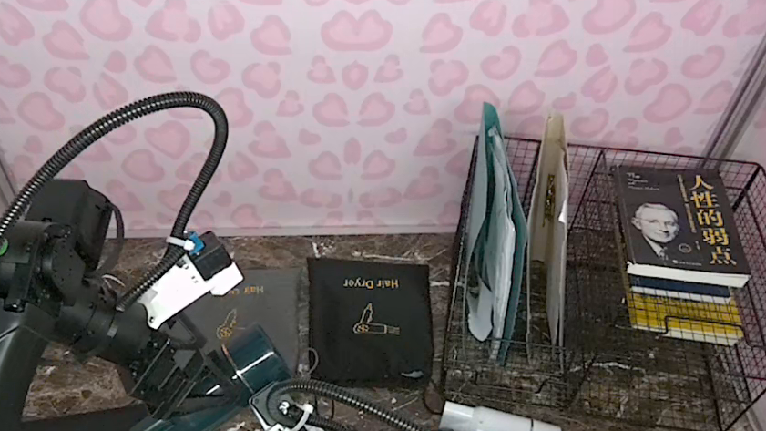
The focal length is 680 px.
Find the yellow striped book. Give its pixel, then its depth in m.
(648, 297), 0.989 m
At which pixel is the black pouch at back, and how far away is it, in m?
(361, 312), 1.119 m
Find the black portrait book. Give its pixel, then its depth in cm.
(679, 224), 93.4 cm
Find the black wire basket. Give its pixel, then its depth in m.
(695, 261), 0.883 m
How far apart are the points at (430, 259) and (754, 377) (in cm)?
50.9
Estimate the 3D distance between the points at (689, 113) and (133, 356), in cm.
96.4
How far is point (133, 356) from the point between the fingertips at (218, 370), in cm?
10.8
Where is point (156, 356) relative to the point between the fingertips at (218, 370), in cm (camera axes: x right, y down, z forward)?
-3.7, -2.3, -10.2
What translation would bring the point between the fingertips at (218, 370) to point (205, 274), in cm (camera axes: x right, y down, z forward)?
0.1, -9.3, -8.0
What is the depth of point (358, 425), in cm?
99.0
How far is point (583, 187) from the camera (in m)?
1.059
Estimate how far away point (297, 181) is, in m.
1.195
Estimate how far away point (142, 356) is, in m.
0.586
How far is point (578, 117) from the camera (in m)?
1.097
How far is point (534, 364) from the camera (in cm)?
105.4
